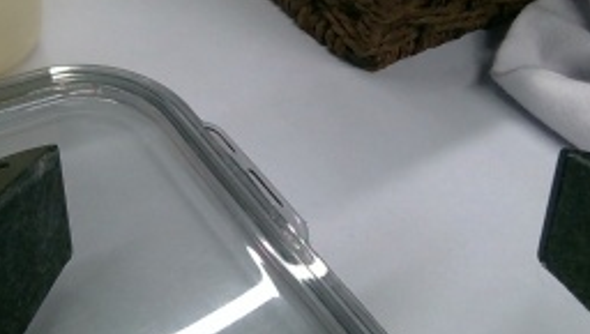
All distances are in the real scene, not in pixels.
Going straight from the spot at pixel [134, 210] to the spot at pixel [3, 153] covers 0.04 m.
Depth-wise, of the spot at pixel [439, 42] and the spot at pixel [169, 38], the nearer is the spot at pixel [169, 38].
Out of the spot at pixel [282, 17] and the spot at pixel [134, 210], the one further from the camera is the spot at pixel [282, 17].
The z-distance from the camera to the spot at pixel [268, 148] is 0.14 m.
